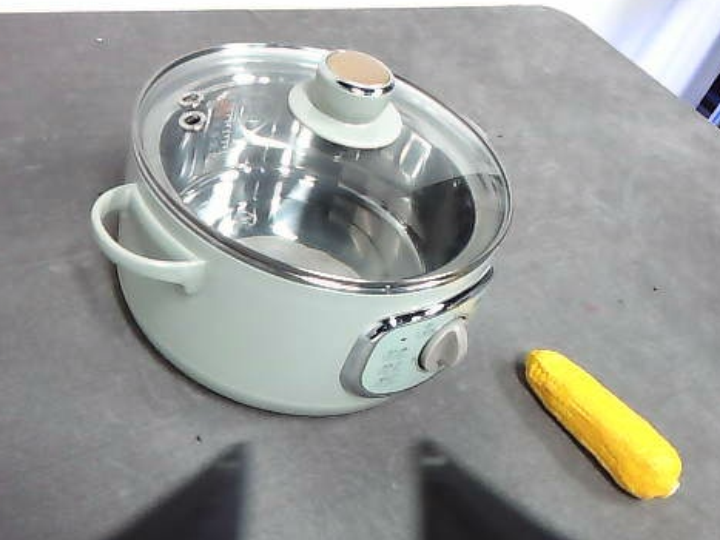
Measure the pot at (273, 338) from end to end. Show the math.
True span ≈ 21.8 cm
Endpoints: (129, 153), (476, 302)
Span in pixels = sqrt((476 - 129)^2 + (302 - 153)^2) = 378 px
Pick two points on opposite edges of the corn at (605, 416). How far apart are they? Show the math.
True span ≈ 4.4 cm
Endpoints: (579, 444), (622, 400)
Span in pixels = sqrt((622 - 579)^2 + (444 - 400)^2) = 62 px
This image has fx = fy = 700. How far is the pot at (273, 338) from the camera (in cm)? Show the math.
Distance = focal length * true span / span in pixels = 700 * 21.8 / 378 = 40.4 cm
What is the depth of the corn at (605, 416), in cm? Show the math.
Distance = focal length * true span / span in pixels = 700 * 4.4 / 62 = 49.7 cm
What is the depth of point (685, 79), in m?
1.48
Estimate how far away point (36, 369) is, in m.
0.44
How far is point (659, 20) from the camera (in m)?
1.28
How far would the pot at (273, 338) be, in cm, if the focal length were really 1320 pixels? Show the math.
Distance = focal length * true span / span in pixels = 1320 * 21.8 / 378 = 76.1 cm
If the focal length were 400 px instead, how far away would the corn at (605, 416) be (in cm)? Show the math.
Distance = focal length * true span / span in pixels = 400 * 4.4 / 62 = 28.4 cm
